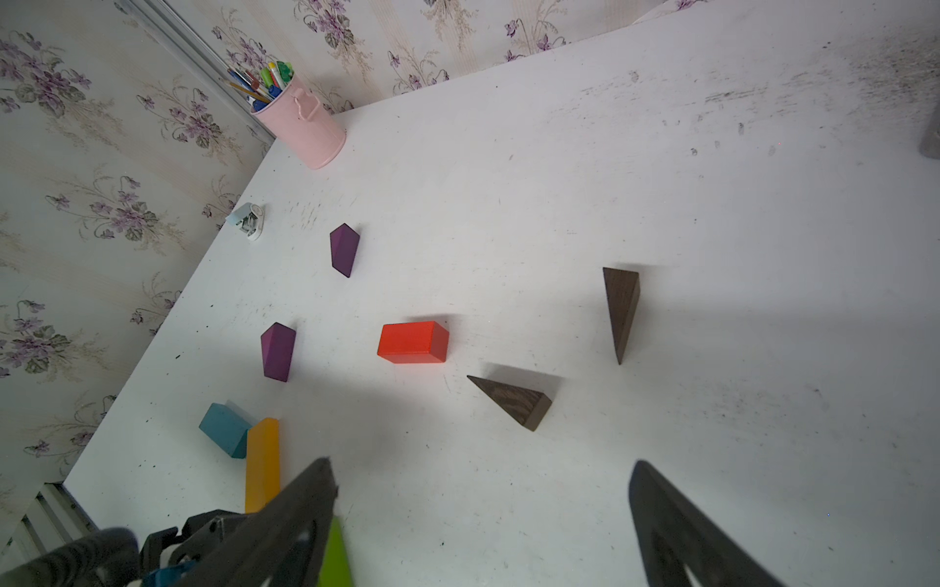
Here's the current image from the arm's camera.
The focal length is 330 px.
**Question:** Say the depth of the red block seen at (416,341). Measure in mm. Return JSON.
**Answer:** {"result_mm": 299}

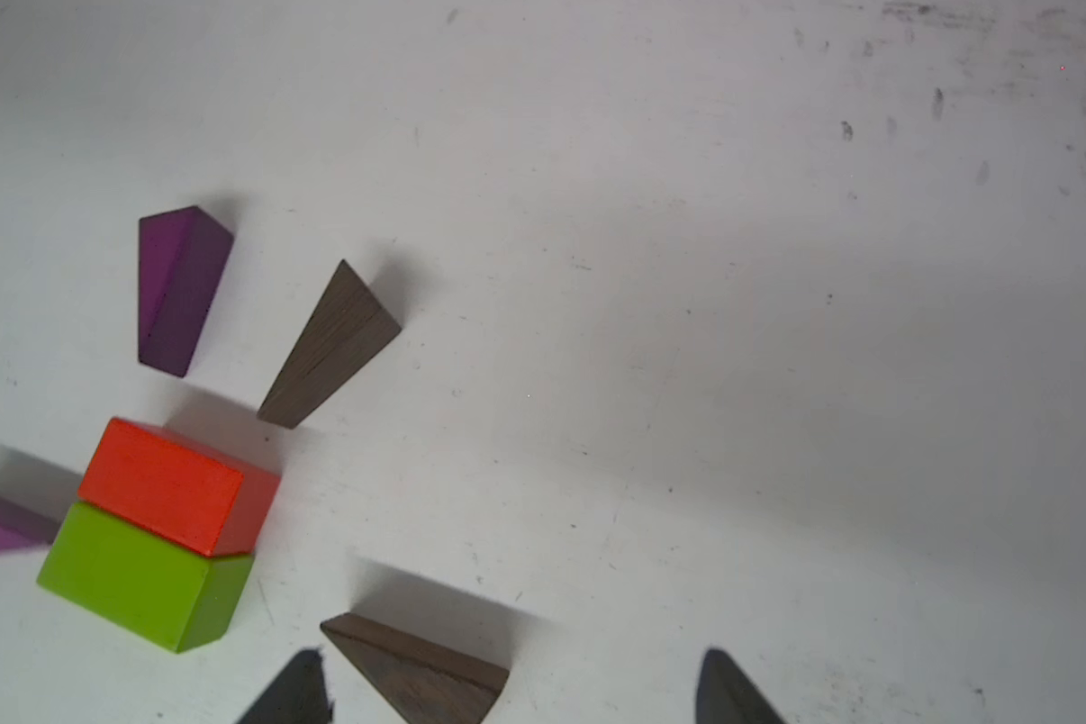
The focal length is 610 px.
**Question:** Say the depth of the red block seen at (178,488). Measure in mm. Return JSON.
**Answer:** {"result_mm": 222}

